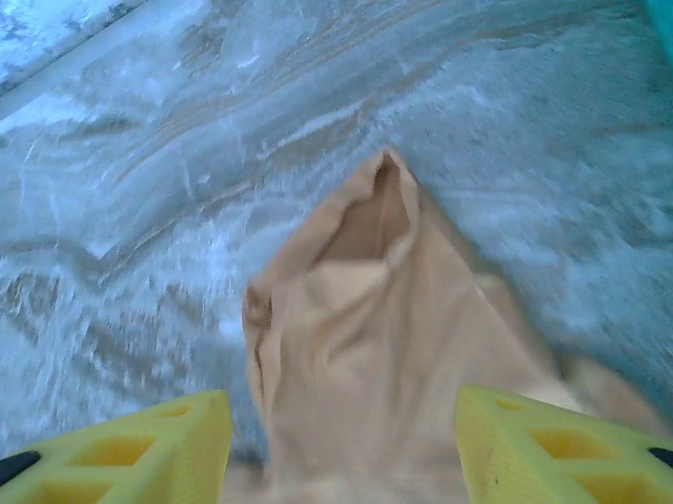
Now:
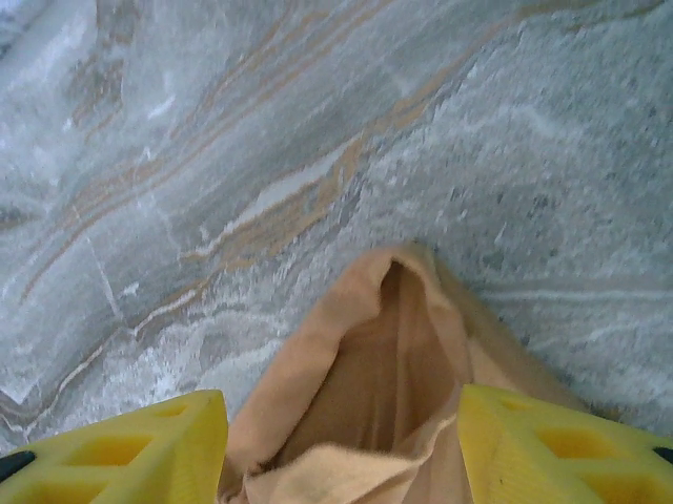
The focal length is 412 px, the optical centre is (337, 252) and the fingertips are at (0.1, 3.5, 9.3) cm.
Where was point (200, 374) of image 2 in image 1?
[244, 239]
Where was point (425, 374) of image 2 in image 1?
[394, 226]
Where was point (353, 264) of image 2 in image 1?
[359, 167]
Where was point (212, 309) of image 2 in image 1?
[261, 195]
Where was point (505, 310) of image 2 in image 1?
[446, 203]
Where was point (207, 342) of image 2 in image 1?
[253, 217]
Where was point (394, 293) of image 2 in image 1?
[382, 186]
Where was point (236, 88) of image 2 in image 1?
[301, 56]
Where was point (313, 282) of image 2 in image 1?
[332, 181]
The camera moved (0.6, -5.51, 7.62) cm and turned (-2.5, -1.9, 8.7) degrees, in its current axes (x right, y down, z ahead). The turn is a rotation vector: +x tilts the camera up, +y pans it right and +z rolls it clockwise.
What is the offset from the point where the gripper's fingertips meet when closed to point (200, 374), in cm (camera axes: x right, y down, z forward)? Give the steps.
Same point in image 1: (244, 239)
Lens distortion: small
Corrected for the turn = (244, 239) rotated by (2.5, 1.9, -8.7) degrees = (256, 234)
Parallax in y = 234 - 374 = -140 px
Pixels from centre = 234 - 252 = -18 px
Depth = (focal length * move down - pixels from centre * move ahead) / parallax = (412 * (-5.51) - (-18) * 7.62) / (-140) = (-2270.12 - (-137.16)) / (-140) = -2132.96 / (-140) = 15.2 cm
Right of the camera = (x - centre x) * depth / focal length = (200 - 337) * 15.2 / 412 = -5.1 cm
Down from the camera = (y - centre y) * depth / focal length = (374 - 252) * 15.2 / 412 = 4.5 cm
From the fingertips = (right, down, depth) - fingertips = (-5.1, 4.5, 15.2) - (0.1, 3.5, 9.3) = (-5.2, 1.0, 5.9) cm
Between the fingers? no
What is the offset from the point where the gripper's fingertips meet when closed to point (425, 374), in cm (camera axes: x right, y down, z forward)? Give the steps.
Same point in image 1: (394, 226)
Lens distortion: small
Corrected for the turn = (394, 226) rotated by (2.5, 1.9, -8.7) degrees = (402, 198)
Parallax in y = 198 - 374 = -176 px
Pixels from centre = 198 - 252 = -54 px
Depth = (focal length * move down - pixels from centre * move ahead) / parallax = (412 * (-5.51) - (-54) * 7.62) / (-176) = (-2270.12 - (-411.48)) / (-176) = -1858.64 / (-176) = 10.6 cm
Right of the camera = (x - centre x) * depth / focal length = (425 - 337) * 10.6 / 412 = 2.3 cm
Down from the camera = (y - centre y) * depth / focal length = (374 - 252) * 10.6 / 412 = 3.1 cm
From the fingertips = (right, down, depth) - fingertips = (2.3, 3.1, 10.6) - (0.1, 3.5, 9.3) = (2.2, -0.4, 1.3) cm
Between the fingers? maybe
